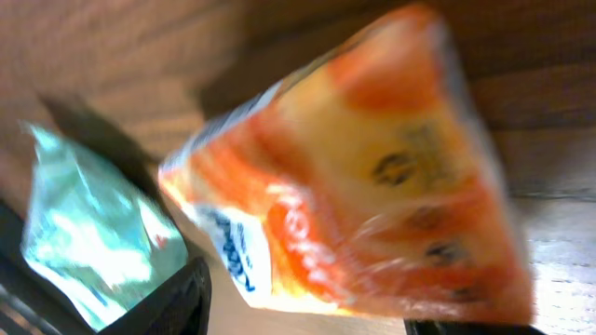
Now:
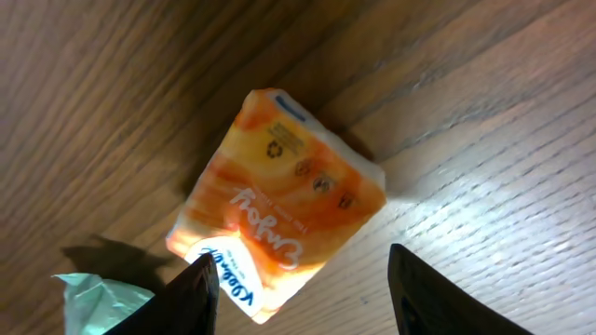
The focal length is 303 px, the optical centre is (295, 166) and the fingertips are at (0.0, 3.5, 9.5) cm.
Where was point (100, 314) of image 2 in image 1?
[69, 200]
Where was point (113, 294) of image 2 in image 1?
[86, 184]
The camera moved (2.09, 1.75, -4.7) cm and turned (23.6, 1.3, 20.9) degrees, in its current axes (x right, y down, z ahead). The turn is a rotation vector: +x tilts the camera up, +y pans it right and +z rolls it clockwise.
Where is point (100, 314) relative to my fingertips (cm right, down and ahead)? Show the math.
Same point in image 1: (69, 200)
Lens distortion: small
Corrected for the turn = (69, 200) rotated by (-23.6, -1.3, -20.9) degrees = (66, 448)
Parallax in y = 448 - 314 = 134 px
Pixels from centre = 448 - 166 = 282 px
Depth = (focal length × move down - pixels from centre × move ahead) / parallax = (303 × 1.75 - 282 × (-4.7)) / 134 = (530.25 - (-1325.4)) / 134 = 1855.65 / 134 = 13.8 cm
Right of the camera ≈ -9.0 cm
Down from the camera ≈ 6.9 cm
From the fingertips = (right, down, depth) - fingertips = (-9.0, 6.9, 13.8) - (0.0, 3.5, 9.5) = (-9.0, 3.4, 4.3) cm
Would closing now pinch that exact spot? no
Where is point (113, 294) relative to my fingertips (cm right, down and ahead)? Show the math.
Same point in image 1: (86, 184)
Lens distortion: small
Corrected for the turn = (86, 184) rotated by (-23.6, -1.3, -20.9) degrees = (86, 415)
Parallax in y = 415 - 294 = 121 px
Pixels from centre = 415 - 166 = 249 px
Depth = (focal length × move down - pixels from centre × move ahead) / parallax = (303 × 1.75 - 249 × (-4.7)) / 121 = (530.25 - (-1170.3)) / 121 = 1700.55 / 121 = 14.1 cm
Right of the camera = (x - centre x) × depth / focal length = (113 - 295) × 14.1 / 303 = -8.5 cm
Down from the camera = (y - centre y) × depth / focal length = (294 - 166) × 14.1 / 303 = 6.0 cm
From the fingertips = (right, down, depth) - fingertips = (-8.5, 6.0, 14.1) - (0.0, 3.5, 9.5) = (-8.5, 2.5, 4.6) cm
Would closing now pinch that exact spot? no
